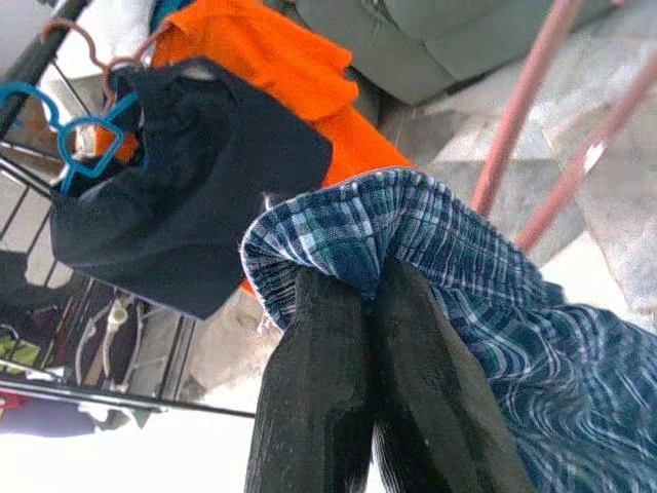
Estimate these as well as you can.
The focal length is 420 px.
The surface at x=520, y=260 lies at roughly twelve centimetres from the camera.
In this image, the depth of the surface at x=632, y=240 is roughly seventy-five centimetres.
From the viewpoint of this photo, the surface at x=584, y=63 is ninety-six centimetres away.
